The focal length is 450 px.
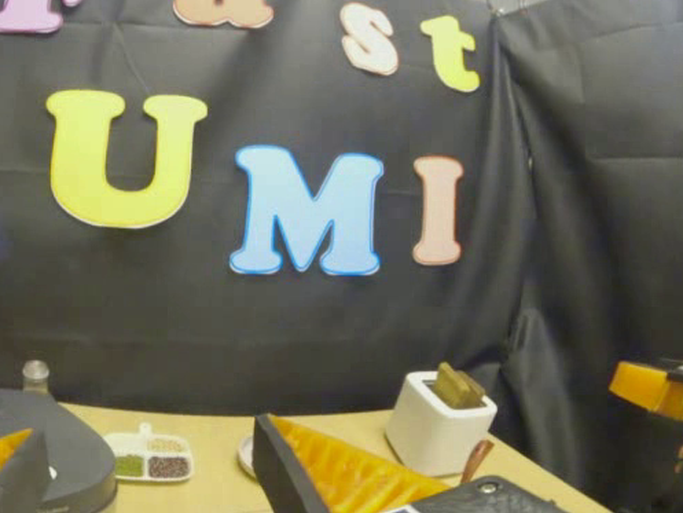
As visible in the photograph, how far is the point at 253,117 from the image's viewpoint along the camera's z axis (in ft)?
3.028

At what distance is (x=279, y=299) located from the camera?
3.280ft

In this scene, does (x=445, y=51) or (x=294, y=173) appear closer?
(x=294, y=173)

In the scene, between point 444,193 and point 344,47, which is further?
point 444,193

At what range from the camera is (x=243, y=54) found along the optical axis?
89.6cm

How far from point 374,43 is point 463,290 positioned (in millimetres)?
779

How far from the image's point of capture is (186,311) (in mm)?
911

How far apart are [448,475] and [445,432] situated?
12.4 cm

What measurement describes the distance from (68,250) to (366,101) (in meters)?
0.813

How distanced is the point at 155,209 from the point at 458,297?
2.805ft

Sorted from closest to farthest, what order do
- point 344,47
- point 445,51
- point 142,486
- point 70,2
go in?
point 142,486 → point 70,2 → point 344,47 → point 445,51

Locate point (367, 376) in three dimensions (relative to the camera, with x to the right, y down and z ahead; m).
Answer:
(0.090, 0.350, 1.136)

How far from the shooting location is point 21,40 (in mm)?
667

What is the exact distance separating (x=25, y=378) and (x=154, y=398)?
15.54 inches

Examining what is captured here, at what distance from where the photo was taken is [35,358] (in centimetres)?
77.8

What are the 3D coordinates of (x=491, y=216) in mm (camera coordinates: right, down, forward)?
(454, -116, 1245)

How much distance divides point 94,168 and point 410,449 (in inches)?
36.48

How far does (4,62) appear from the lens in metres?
0.659

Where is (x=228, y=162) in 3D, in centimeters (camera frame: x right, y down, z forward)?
(-23.8, -23.1, 91.1)

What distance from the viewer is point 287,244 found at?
99.1cm

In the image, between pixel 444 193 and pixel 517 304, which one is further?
pixel 517 304

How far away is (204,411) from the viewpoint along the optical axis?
3.160ft

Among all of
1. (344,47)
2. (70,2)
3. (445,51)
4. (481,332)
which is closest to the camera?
(70,2)
